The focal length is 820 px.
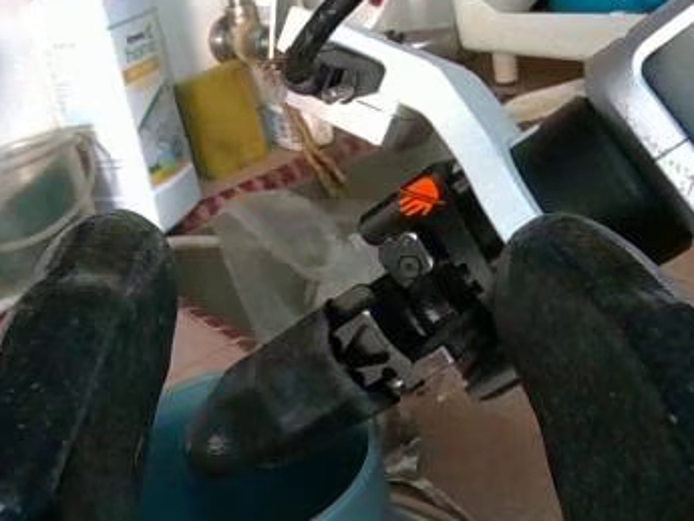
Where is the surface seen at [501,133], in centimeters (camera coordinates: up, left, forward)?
(3.2, -3.9, 20.8)

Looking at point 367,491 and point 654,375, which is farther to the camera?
point 367,491

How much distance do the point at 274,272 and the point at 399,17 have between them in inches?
12.24

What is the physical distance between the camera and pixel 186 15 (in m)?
0.68

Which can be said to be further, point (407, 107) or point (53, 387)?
point (407, 107)

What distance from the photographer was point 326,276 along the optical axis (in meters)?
0.65

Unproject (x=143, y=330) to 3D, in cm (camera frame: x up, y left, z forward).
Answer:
(-0.7, 2.2, 8.5)

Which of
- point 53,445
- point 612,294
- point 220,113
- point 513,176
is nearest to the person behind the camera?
point 53,445

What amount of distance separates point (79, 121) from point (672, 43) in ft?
1.57

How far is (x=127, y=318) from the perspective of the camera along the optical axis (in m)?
0.08

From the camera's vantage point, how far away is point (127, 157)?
577 mm

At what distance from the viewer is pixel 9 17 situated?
584 millimetres

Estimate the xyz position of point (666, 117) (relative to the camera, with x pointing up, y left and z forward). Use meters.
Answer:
(0.032, -0.070, 0.182)

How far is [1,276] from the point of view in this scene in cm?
52.5

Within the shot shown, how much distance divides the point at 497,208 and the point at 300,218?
1.510 ft

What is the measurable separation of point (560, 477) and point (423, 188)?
132 mm

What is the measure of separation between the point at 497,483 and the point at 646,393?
27.0cm

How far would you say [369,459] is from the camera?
22.2 centimetres

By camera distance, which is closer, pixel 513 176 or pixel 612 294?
pixel 612 294

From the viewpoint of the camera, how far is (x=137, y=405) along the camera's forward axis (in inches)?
3.28

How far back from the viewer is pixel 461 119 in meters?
0.20

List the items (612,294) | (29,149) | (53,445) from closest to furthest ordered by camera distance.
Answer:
(53,445)
(612,294)
(29,149)

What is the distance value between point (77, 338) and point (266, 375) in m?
0.16
